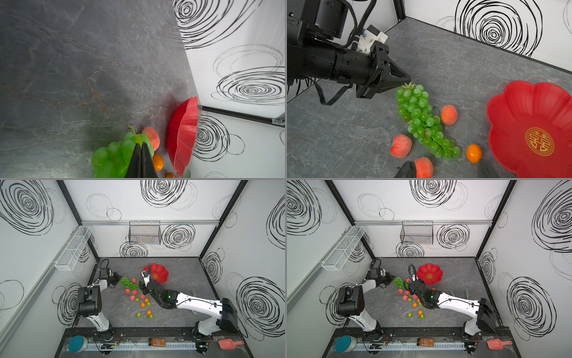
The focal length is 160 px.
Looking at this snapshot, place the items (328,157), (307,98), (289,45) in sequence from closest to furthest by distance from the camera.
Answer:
(289,45) < (328,157) < (307,98)

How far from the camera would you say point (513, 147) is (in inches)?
13.79

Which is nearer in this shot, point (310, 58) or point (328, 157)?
point (310, 58)

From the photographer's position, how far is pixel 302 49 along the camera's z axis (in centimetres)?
23.2

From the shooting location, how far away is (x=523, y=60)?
50.8 centimetres

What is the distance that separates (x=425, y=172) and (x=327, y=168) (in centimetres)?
20.9

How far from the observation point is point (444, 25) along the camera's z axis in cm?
68.0

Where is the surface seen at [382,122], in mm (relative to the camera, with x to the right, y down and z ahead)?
(-112, 75, 421)

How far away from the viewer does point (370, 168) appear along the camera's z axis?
361 millimetres

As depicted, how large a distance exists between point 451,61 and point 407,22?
29.8cm

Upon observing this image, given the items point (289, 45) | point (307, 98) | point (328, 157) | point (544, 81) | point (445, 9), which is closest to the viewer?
point (289, 45)

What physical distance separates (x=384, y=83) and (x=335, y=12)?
13.3cm

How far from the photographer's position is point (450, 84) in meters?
0.475

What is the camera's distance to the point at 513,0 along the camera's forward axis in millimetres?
471

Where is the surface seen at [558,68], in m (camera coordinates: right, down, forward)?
(0.424, -0.061, 0.493)

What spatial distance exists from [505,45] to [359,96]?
0.506m

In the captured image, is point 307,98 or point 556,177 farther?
point 307,98

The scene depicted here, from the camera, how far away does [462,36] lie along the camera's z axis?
65.6 centimetres

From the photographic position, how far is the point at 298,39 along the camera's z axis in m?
0.233

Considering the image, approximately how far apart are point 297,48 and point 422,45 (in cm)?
40.8

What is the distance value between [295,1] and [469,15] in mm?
509

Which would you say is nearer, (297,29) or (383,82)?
(297,29)

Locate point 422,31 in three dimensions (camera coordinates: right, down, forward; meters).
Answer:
(-0.027, -0.217, 0.648)
